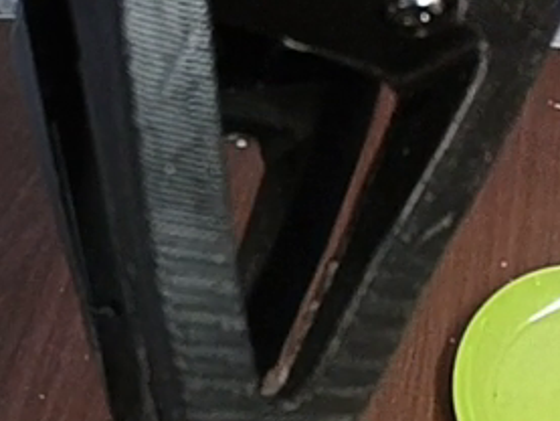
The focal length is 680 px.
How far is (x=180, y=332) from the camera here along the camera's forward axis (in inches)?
2.55

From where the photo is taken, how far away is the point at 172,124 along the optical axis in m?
0.06

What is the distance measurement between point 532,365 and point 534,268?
6.8cm

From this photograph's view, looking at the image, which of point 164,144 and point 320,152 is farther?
point 320,152

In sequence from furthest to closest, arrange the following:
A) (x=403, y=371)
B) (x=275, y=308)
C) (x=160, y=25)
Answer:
(x=403, y=371) > (x=275, y=308) > (x=160, y=25)

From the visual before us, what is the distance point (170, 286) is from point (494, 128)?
4.5 centimetres

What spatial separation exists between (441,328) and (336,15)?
1.142 feet

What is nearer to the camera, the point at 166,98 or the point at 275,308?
the point at 166,98

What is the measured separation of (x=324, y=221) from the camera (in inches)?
4.35

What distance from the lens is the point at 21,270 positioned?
0.46 meters

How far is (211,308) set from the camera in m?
0.07

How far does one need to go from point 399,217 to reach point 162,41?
0.112ft

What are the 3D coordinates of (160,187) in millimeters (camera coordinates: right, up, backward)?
(-11, 2, -62)

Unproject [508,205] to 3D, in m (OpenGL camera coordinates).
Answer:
(0.153, 0.002, -0.441)

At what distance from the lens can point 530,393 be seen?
1.184 ft

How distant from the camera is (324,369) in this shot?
0.07 m

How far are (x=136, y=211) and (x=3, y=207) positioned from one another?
47.1 centimetres

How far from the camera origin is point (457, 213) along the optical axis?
81 millimetres

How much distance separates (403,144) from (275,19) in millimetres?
23

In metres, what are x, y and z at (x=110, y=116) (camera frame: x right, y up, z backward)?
(-0.017, 0.009, -0.064)

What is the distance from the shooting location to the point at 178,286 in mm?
64

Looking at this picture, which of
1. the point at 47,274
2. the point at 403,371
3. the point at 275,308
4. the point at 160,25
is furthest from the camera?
the point at 47,274

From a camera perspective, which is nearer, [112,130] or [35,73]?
[112,130]
